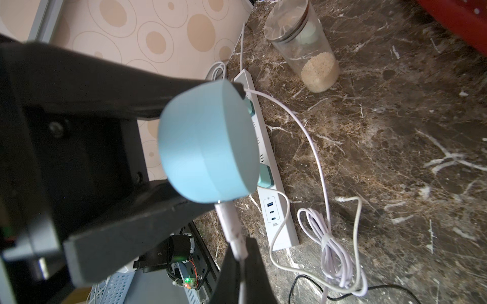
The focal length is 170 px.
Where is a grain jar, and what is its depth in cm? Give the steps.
Position in the image: (306, 50)
Endpoints: (282, 55), (324, 34)
Span in pixels = √((324 - 282)² + (55 - 34)²) = 47 px
Actual span ≈ 6.8 cm
Distance = focal length × actual span / span in pixels = 170 × 6.8 / 47 = 24.6 cm
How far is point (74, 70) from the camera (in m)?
0.06
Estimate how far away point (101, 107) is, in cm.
6.6
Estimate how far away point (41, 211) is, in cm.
6.1
